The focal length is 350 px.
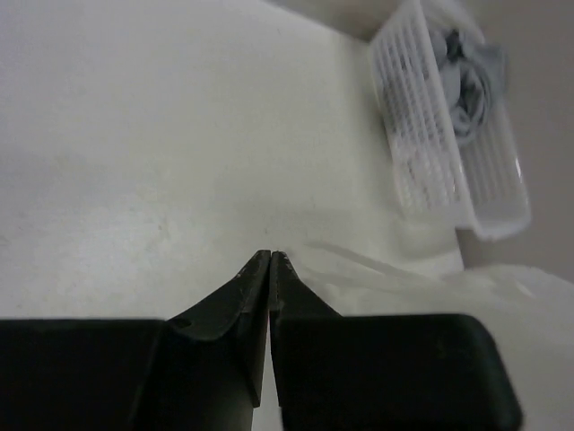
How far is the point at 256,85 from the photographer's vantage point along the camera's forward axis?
0.36m

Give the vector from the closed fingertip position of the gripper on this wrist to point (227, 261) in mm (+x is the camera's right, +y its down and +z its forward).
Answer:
(-41, 19, 153)

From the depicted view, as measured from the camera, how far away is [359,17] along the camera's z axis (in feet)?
1.64

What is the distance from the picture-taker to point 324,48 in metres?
0.46

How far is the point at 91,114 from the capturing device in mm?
254

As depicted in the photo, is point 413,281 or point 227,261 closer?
point 227,261

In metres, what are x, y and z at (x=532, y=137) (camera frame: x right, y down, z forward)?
(0.407, -0.133, 0.558)

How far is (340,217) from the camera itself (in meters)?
0.41

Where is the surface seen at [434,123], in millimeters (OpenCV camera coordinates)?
(189, -119, 426)

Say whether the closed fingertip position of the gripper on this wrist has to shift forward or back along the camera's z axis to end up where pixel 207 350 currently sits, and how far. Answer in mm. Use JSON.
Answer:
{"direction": "back", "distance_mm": 105}

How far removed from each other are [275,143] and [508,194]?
0.44 metres

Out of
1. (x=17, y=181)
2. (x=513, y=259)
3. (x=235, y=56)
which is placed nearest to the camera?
(x=17, y=181)

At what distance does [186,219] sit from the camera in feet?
0.94

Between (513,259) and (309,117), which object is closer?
(309,117)

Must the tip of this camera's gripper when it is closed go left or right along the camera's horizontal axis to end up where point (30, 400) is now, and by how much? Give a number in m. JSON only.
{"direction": "left", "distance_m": 0.017}

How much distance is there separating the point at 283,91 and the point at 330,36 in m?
0.15

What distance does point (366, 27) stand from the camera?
51.4 centimetres

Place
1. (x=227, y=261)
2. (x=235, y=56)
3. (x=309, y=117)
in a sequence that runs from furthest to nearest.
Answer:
(x=309, y=117)
(x=235, y=56)
(x=227, y=261)

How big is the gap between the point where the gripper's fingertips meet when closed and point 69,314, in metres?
0.15

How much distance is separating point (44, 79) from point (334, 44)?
36.1 centimetres

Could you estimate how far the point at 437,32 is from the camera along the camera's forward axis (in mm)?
531

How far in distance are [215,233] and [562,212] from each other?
0.54m

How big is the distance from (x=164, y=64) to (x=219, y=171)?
10.2 cm

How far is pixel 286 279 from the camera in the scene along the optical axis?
107 millimetres

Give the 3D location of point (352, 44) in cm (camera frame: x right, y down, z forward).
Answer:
(10.5, -25.5, 50.3)

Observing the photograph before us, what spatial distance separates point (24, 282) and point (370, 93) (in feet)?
1.53

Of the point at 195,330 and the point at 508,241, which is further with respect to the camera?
the point at 508,241
